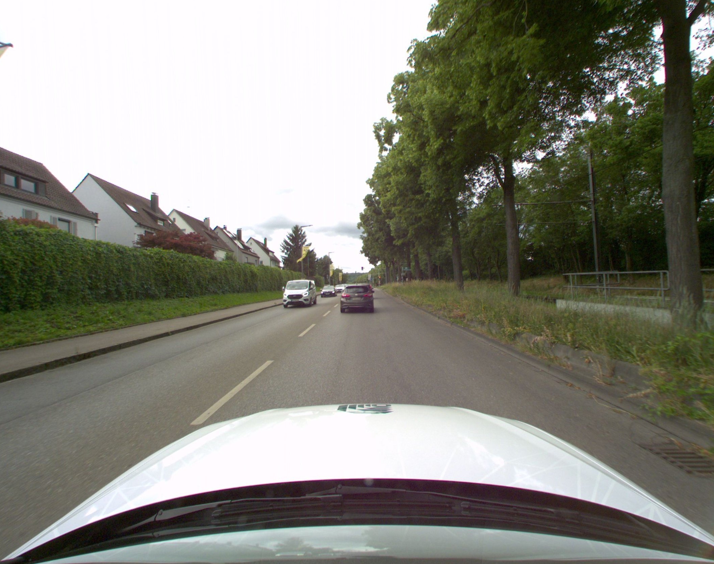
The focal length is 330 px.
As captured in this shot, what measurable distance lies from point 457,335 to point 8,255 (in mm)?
14385

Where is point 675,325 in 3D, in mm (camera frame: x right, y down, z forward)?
(4254, 567, 4336)

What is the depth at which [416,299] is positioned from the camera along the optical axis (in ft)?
71.3

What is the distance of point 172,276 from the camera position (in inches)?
793

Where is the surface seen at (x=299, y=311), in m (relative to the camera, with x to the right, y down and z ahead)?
(-3.43, 1.74, 19.77)

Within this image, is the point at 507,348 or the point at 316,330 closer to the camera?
the point at 507,348

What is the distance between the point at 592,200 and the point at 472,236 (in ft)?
75.7

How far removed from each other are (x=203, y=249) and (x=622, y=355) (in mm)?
31678

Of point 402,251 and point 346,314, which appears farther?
point 402,251

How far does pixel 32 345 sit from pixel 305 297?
49.9ft

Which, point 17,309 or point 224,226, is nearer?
point 17,309

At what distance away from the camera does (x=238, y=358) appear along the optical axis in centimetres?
701

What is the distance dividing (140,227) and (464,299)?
1371 inches

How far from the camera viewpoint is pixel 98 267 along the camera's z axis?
14663mm

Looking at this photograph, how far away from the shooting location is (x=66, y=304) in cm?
1289

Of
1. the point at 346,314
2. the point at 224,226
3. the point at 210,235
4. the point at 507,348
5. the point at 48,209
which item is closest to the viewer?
the point at 507,348

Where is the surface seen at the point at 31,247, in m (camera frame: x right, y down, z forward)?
(-11.41, -1.20, 11.62)

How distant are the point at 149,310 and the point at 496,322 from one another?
595 inches

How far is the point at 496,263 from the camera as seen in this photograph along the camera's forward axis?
1784 inches

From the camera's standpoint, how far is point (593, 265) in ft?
108

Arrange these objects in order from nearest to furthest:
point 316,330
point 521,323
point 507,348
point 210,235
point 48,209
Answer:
1. point 507,348
2. point 521,323
3. point 316,330
4. point 48,209
5. point 210,235

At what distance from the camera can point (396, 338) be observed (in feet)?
29.3

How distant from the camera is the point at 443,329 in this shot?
1053 cm
